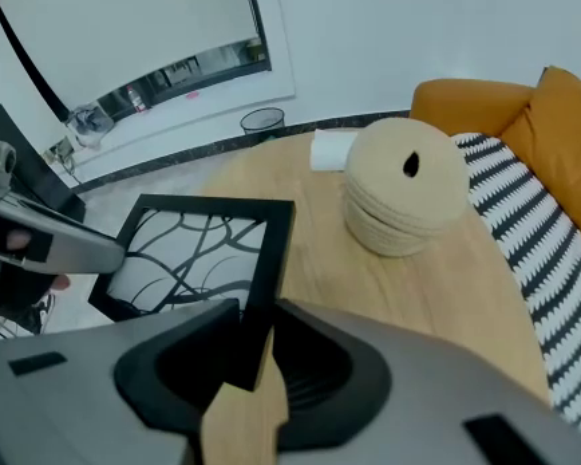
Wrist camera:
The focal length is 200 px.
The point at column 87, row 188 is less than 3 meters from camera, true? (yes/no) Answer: Yes
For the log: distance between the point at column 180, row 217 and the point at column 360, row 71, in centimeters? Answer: 120.8
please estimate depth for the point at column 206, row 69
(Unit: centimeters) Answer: 101.8
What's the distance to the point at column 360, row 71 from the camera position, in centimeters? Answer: 86.8
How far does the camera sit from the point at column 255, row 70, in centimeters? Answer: 101.4
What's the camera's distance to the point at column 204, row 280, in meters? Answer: 0.126
